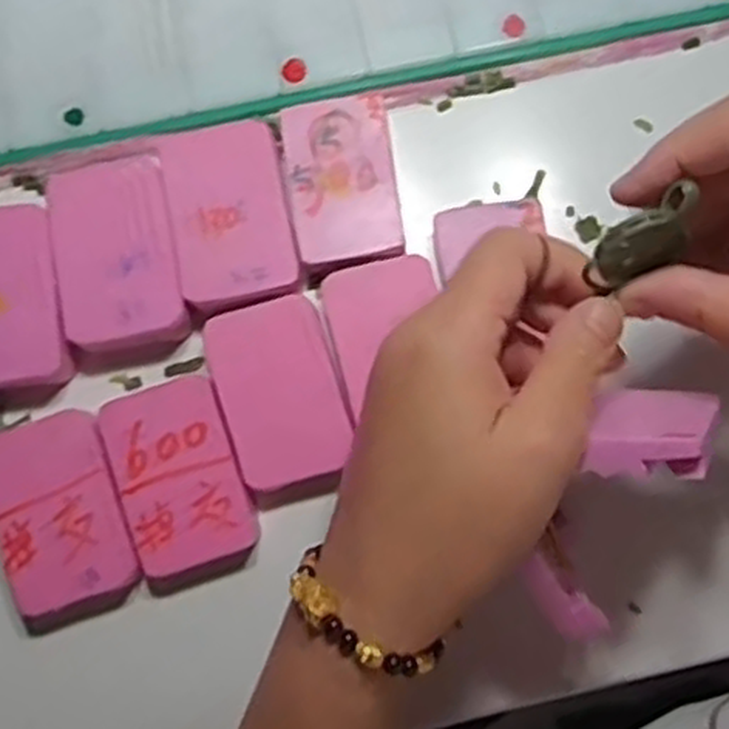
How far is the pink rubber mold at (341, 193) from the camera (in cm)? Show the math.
Endpoints: (327, 100), (352, 261)
Real size ≈ 6.7 cm
Size in the image = sqrt((352 - 327)^2 + (261 - 100)^2) = 163 px
Focal length ≈ 920 px
Distance from the camera = focal length * real size / size in the image = 920 * 6.7 / 163 = 37.8 cm
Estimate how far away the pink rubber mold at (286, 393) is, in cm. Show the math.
Endpoints: (252, 305), (306, 480)
Real size ≈ 7.4 cm
Size in the image = sqrt((306 - 252)^2 + (480 - 305)^2) = 183 px
Distance from the camera = focal length * real size / size in the image = 920 * 7.4 / 183 = 37.2 cm
